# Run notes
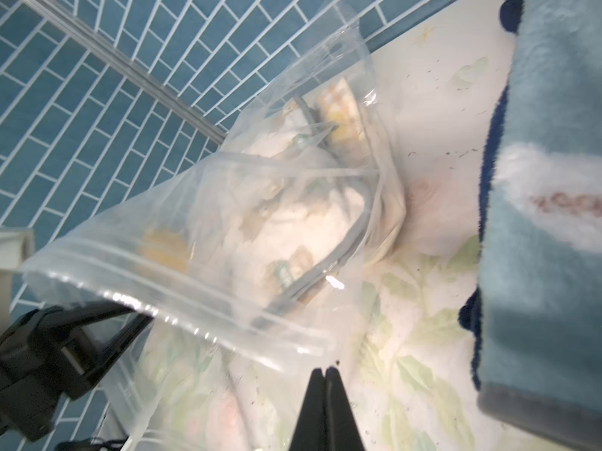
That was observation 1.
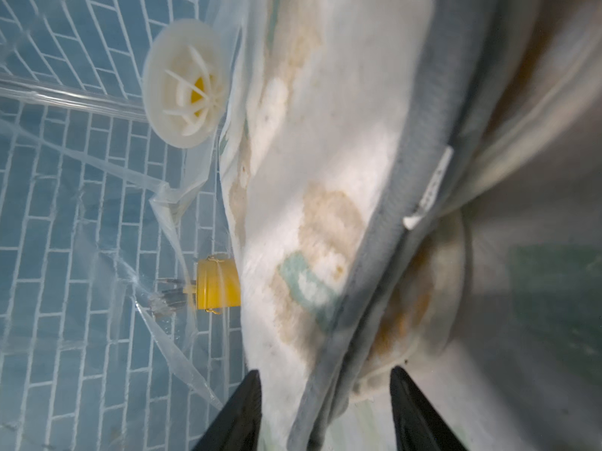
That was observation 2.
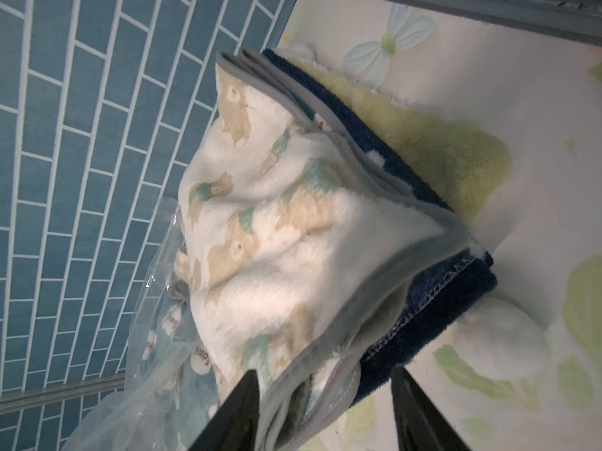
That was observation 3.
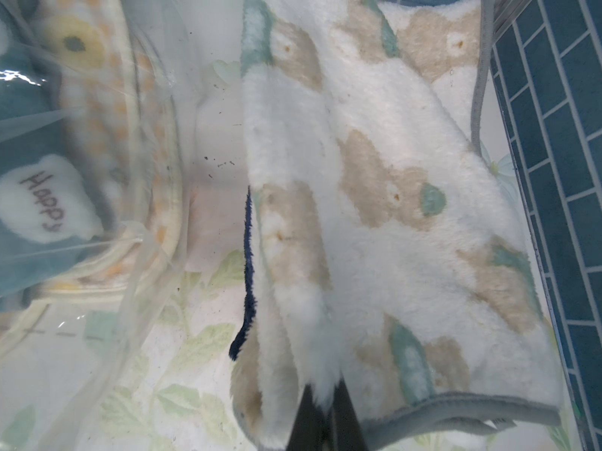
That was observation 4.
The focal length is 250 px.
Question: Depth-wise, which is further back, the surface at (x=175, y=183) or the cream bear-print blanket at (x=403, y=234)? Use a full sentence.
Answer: Given the surface at (x=175, y=183) and the cream bear-print blanket at (x=403, y=234), the farther one from the lens is the surface at (x=175, y=183).

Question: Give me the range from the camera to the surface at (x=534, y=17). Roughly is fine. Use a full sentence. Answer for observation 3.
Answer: Measured from the camera, the surface at (x=534, y=17) is 185mm away.

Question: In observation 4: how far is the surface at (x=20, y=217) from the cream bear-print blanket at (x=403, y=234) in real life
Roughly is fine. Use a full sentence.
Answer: distance from the cream bear-print blanket at (x=403, y=234) to the surface at (x=20, y=217) is roughly 263mm

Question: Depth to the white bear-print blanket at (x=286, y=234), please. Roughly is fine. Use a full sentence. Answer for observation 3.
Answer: The estimated depth of the white bear-print blanket at (x=286, y=234) from the camera is 169mm.

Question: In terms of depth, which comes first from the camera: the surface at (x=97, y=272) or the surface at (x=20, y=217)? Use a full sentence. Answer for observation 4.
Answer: Between the surface at (x=20, y=217) and the surface at (x=97, y=272), the nearer to the camera turns out to be the surface at (x=20, y=217).

